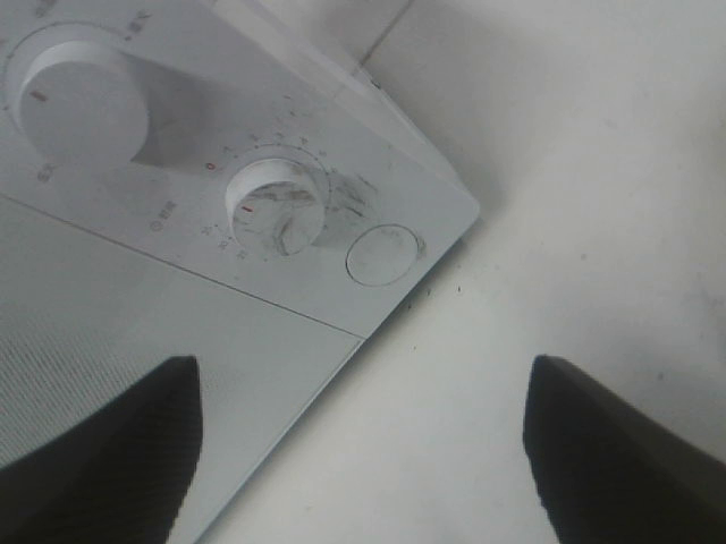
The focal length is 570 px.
(1) What's the depth of the spot at pixel (214, 444) in this frame?
a. 304 millimeters
b. 52 millimeters
c. 169 millimeters
d. 94 millimeters
Solution: a.
(2) Compare the spot at pixel (724, 427) with the spot at pixel (643, 260): which one is closer to the camera?
a. the spot at pixel (724, 427)
b. the spot at pixel (643, 260)
Solution: a.
(3) What's the depth to the spot at pixel (207, 443)?
a. 150 millimeters
b. 75 millimeters
c. 302 millimeters
Solution: c.
